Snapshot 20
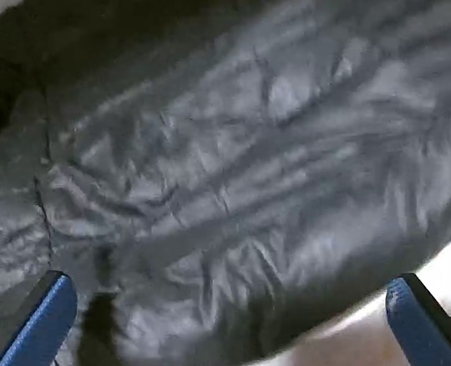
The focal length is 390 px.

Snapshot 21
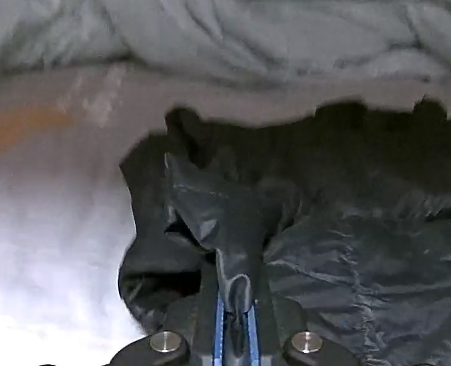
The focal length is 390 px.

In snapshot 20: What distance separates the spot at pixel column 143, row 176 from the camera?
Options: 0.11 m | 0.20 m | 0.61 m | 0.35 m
0.20 m
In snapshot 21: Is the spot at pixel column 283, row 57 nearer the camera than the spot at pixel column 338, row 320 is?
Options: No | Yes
No
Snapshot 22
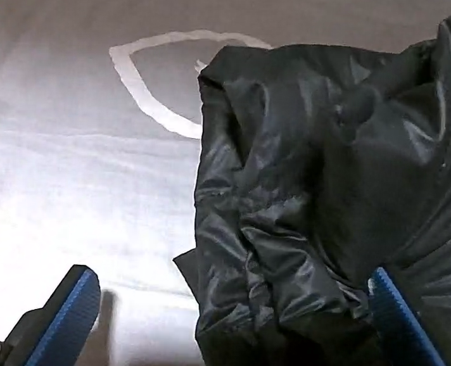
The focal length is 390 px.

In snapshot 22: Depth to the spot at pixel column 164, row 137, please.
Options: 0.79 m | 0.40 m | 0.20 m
0.20 m
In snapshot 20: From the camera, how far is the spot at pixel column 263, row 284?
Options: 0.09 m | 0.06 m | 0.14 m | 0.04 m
0.14 m
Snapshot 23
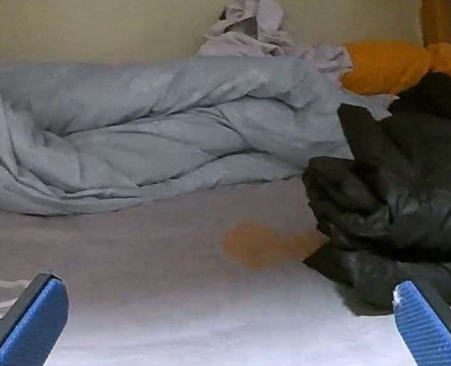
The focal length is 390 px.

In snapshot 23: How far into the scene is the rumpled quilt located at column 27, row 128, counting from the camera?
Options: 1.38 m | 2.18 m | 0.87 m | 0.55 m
0.55 m
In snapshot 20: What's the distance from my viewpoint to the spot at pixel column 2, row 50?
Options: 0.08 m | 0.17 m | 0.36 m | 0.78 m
0.36 m
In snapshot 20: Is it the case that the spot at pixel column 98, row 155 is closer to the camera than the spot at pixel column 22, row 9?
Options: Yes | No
Yes
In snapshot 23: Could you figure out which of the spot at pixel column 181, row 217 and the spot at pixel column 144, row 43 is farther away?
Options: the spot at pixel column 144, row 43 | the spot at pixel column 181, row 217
the spot at pixel column 144, row 43
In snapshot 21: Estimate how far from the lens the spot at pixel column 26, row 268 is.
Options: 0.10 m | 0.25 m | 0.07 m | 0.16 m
0.25 m
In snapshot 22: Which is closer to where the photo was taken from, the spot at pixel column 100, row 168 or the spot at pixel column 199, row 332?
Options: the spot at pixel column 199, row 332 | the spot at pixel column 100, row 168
the spot at pixel column 199, row 332
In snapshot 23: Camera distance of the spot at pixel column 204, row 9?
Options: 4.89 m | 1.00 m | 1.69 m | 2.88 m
1.00 m
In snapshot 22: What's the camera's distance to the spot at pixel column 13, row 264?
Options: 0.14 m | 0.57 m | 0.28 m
0.14 m
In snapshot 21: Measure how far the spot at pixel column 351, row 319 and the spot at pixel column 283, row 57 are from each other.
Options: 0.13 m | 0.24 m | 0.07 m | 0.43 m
0.43 m
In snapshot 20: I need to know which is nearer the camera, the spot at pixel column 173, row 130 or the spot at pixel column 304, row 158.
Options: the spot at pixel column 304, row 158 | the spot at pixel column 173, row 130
the spot at pixel column 304, row 158
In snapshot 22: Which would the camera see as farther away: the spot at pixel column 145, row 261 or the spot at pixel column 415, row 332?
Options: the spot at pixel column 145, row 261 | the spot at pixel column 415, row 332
the spot at pixel column 145, row 261
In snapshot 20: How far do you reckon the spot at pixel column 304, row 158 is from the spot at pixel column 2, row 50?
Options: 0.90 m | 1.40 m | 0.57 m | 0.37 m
0.37 m
